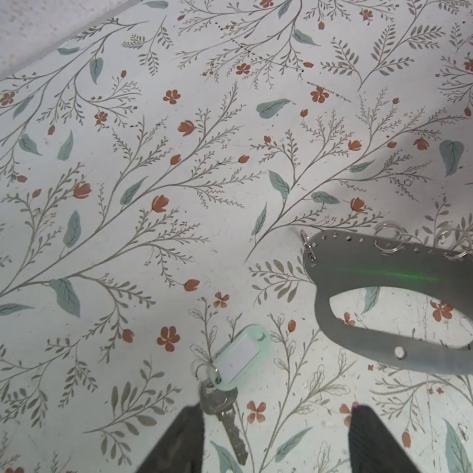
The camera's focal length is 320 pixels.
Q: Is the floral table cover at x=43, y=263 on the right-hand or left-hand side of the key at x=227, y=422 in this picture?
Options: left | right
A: left
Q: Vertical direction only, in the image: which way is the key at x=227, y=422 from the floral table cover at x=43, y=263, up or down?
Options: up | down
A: down
